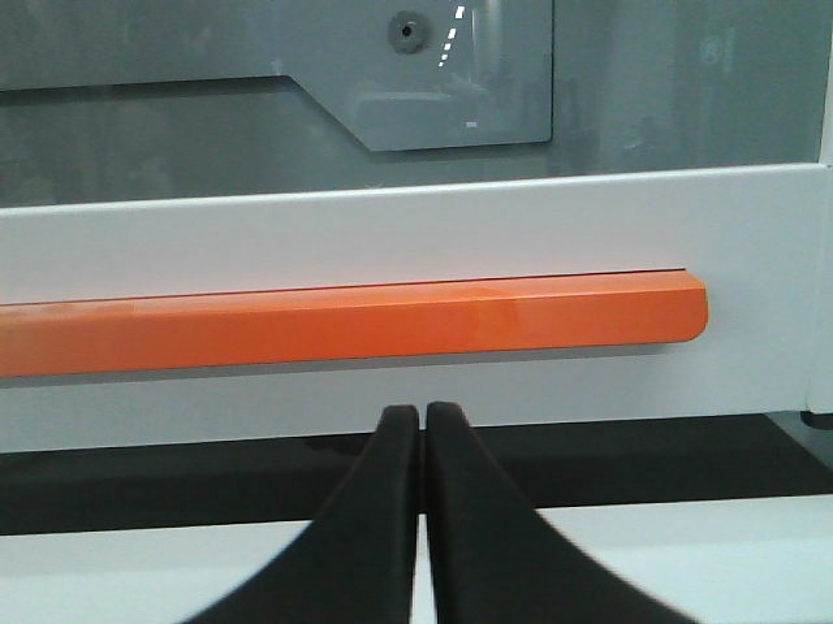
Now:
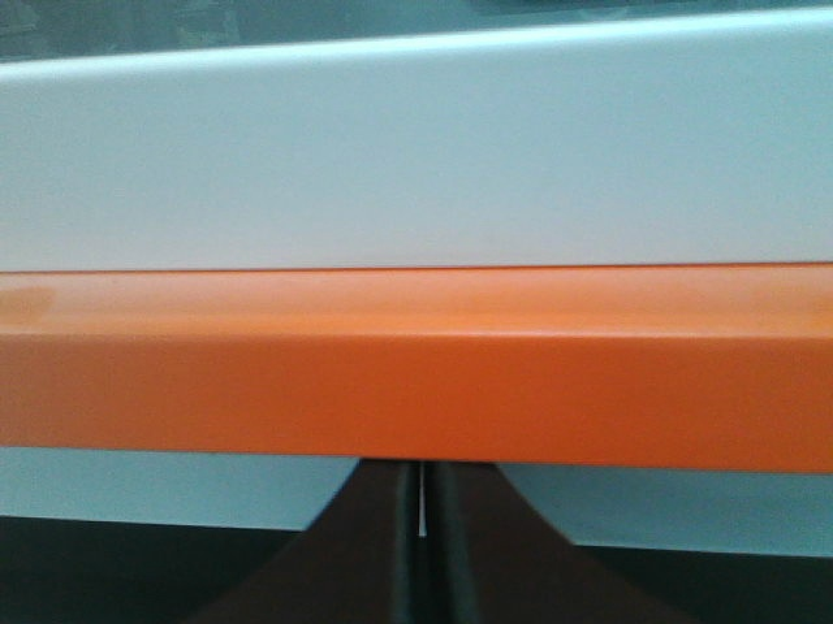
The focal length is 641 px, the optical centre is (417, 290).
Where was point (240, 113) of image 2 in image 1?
[224, 225]
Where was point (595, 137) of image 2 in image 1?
[367, 233]
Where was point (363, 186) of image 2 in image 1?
[276, 254]
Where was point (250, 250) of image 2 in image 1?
[225, 283]
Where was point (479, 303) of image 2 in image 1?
[323, 297]
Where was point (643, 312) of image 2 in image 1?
[383, 296]
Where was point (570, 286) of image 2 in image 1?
[361, 291]
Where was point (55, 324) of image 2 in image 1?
[142, 311]
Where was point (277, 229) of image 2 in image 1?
[238, 273]
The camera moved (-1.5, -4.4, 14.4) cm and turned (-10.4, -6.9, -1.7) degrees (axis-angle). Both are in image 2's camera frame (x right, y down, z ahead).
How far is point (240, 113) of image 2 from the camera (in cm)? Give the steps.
Same point in image 1: (224, 225)
Lens distortion: small
Corrected for the turn = (224, 225) rotated by (10.4, 6.9, 1.7) degrees = (304, 103)
Parallax in x = 304 - 240 = 64 px
Pixels from centre = 304 - 417 = -113 px
Depth = (focal length * move right - pixels from centre * move ahead) / parallax = (641 * (-1.5) - (-113) * 14.4) / 64 = (-961.5 - (-1627.2)) / 64 = 665.7 / 64 = 10.4 cm
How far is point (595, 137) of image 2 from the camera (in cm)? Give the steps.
Same point in image 1: (367, 233)
Lens distortion: small
Corrected for the turn = (367, 233) rotated by (10.4, 6.9, 1.7) degrees = (448, 112)
Parallax in x = 448 - 595 = -147 px
Pixels from centre = 448 - 417 = 31 px
Depth = (focal length * move right - pixels from centre * move ahead) / parallax = (641 * (-1.5) - 31 * 14.4) / (-147) = (-961.5 - 446.4) / (-147) = -1407.9 / (-147) = 9.6 cm
